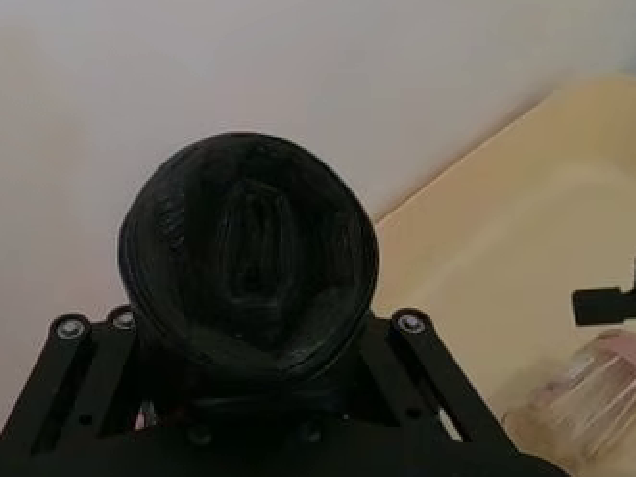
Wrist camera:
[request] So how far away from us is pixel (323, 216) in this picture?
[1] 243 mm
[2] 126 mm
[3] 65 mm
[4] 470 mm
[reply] 2
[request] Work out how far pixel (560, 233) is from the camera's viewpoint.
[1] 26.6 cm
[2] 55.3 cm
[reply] 2
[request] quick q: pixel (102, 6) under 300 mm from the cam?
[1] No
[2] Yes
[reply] 2
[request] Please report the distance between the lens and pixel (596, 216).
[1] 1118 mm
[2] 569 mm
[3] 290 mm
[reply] 2
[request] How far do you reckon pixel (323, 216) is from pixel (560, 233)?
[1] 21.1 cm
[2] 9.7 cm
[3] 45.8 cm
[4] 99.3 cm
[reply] 3
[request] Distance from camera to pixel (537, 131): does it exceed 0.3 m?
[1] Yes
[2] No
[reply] 1
